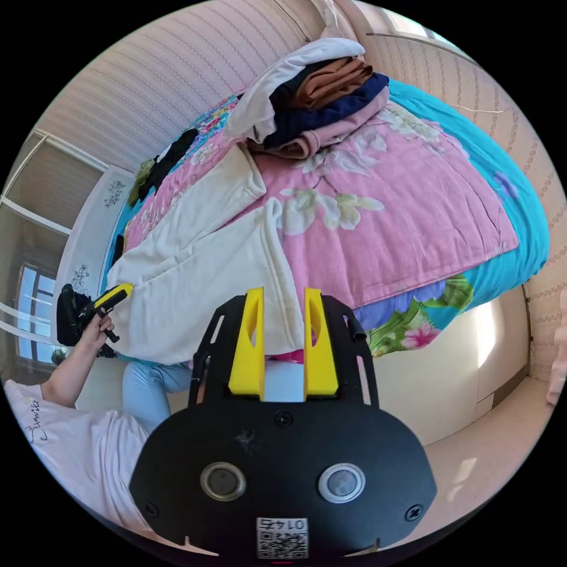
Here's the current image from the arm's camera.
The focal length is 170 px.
**Question:** What distance is the point at (326, 241) from the camera at? Give it in inches.
**Answer:** 7.8 in

**Question:** the depth at the point at (415, 211)? Give it in inches.
**Answer:** 6.1 in

**Question:** At what distance from the camera does the point at (348, 349) appear? Give it in inches.
**Answer:** 2.9 in

**Question:** Does the camera see the point at (161, 197) from a shorter distance than the point at (318, 200)?
**Answer:** No

**Question:** I want to know how far the point at (410, 335) is from the camera. Give it in inches.
**Answer:** 7.5 in

**Question:** Give an estimate of the distance between the point at (318, 200) and the point at (348, 349). Give it in inches.
**Answer:** 8.2 in

